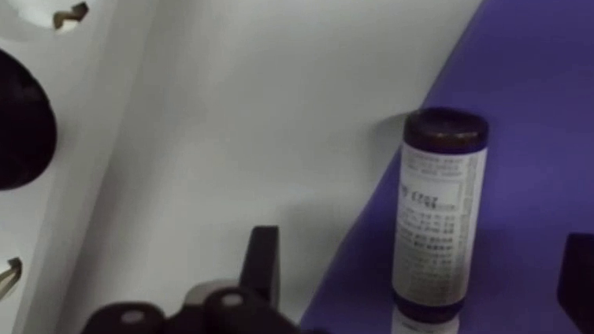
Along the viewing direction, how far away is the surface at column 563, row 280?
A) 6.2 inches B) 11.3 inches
A
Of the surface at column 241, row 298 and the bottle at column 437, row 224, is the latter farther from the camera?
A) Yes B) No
A
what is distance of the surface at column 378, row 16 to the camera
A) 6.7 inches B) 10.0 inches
A
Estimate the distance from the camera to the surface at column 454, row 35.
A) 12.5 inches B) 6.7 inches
B
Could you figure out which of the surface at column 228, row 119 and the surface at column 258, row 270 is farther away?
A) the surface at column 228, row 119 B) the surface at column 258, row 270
A
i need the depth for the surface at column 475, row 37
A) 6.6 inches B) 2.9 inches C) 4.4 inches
A
